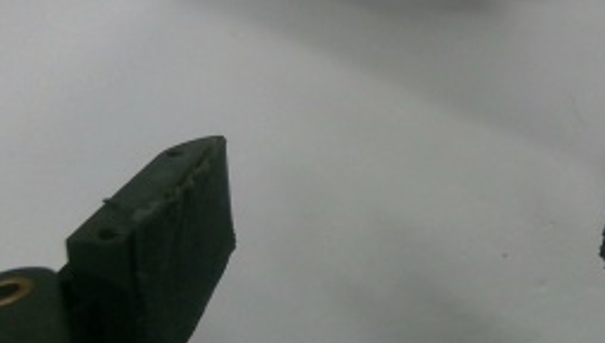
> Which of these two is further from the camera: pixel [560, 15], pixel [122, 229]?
Pixel [560, 15]
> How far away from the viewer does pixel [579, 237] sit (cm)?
14.1 centimeters
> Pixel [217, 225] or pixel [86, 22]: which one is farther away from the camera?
Pixel [86, 22]
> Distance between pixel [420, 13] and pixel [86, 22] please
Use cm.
12.8 centimeters
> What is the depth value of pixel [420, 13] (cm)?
19.6 centimeters
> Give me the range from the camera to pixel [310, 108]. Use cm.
17.4 centimeters
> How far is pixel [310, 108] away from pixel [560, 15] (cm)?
10.8 centimeters
